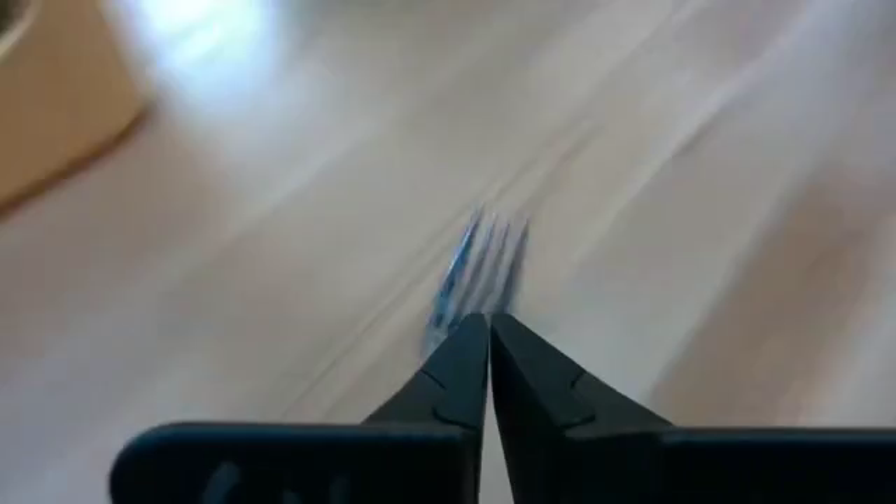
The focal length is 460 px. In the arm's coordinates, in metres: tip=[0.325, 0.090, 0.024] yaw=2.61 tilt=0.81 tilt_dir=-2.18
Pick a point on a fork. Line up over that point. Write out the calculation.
Fork: pixel (478, 289)
Going straight down, the gripper lands at: (475, 366)
Offset right in the image ≈ 0.002 m
Offset up in the image ≈ 0.026 m
Image right, in the arm's axes = (cos(yaw), sin(yaw)) = (cos(2.61), sin(2.61)) = (-0.862, 0.507)
Image up, in the arm's axes = (-sin(yaw), cos(yaw)) = (-0.507, -0.862)
Move = offset right × image right + offset up × image up = 0.002 × (-0.862, 0.507) + 0.026 × (-0.507, -0.862) = (-0.015, -0.021) m
Target = tip + move = (0.325, 0.090) + (-0.015, -0.021) = (0.310, 0.069) m
Distance to move = √((-0.015)² + (-0.021)²) = 0.026 m
Lined up to begin with (within 0.02 m)? 0.026 ≥ 0.02, so no
